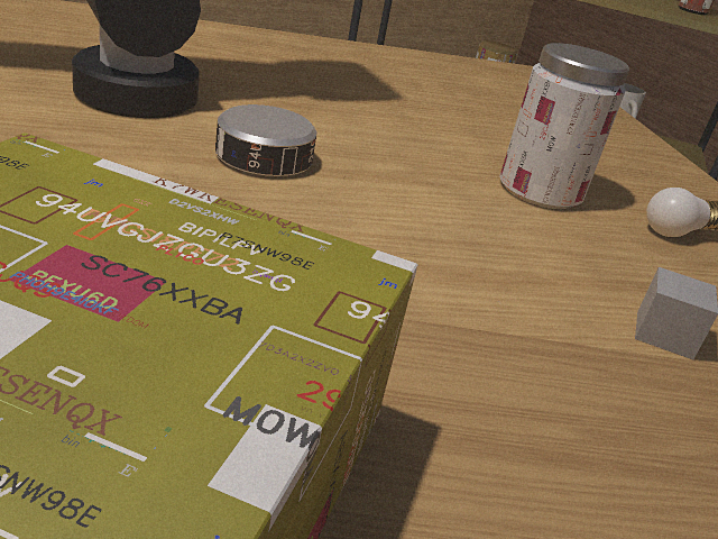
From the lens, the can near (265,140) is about 57.8cm away.
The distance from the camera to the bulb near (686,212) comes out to 61.4cm.
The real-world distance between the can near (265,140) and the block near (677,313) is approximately 33.3cm.
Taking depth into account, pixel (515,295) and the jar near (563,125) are 18.1cm apart.
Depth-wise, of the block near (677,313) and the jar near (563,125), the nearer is the block.
